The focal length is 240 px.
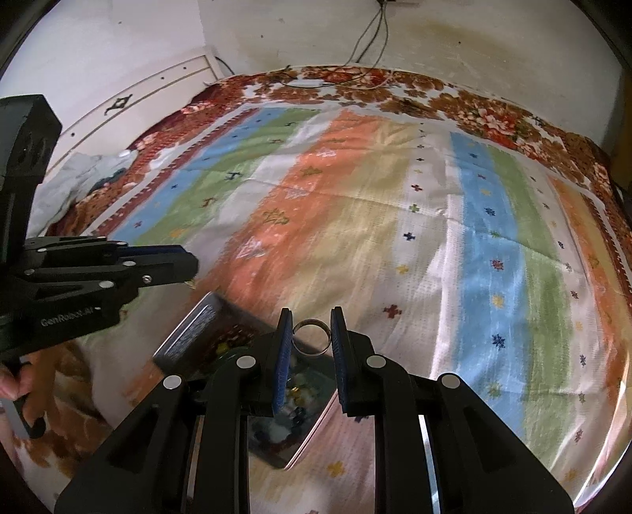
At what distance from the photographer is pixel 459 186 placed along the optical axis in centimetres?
37.3

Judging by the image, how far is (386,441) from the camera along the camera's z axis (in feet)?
0.150

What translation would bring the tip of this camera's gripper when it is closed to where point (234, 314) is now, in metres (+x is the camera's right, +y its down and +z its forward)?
(-0.077, 0.016, 0.086)

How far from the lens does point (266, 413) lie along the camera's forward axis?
65 millimetres

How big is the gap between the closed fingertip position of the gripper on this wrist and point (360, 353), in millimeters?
45

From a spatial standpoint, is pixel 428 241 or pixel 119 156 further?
pixel 119 156

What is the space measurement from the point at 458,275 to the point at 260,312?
246mm

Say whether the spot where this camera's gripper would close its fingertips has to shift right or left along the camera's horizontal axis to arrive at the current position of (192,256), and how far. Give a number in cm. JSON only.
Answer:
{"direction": "left", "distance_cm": 8.1}

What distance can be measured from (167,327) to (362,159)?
0.434m

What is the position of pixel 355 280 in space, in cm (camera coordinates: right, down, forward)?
(4.7, 2.5, 27.9)

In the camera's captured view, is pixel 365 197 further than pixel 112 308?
Yes

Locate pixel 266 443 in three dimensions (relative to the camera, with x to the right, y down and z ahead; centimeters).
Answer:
(-4.3, 16.3, 16.7)

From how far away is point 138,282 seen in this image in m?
0.102

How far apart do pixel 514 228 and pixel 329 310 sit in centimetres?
34.9

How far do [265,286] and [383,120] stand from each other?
0.551 meters

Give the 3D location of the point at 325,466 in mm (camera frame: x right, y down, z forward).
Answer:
(9, 177, 151)

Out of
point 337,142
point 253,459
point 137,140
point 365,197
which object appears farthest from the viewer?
point 137,140

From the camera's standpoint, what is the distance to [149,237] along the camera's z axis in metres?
0.349

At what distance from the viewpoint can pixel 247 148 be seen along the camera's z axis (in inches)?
20.11

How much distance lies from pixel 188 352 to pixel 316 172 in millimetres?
358

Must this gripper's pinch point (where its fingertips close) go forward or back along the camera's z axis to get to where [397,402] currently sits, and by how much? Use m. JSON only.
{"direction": "back", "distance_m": 0.071}

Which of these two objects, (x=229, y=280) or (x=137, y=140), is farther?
(x=137, y=140)

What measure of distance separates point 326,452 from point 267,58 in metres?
1.369

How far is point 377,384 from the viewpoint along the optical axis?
2.77 inches

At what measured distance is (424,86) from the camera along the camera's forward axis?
26.57 inches

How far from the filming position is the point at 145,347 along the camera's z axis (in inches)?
8.91

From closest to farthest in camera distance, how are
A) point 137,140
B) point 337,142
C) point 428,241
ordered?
1. point 428,241
2. point 337,142
3. point 137,140
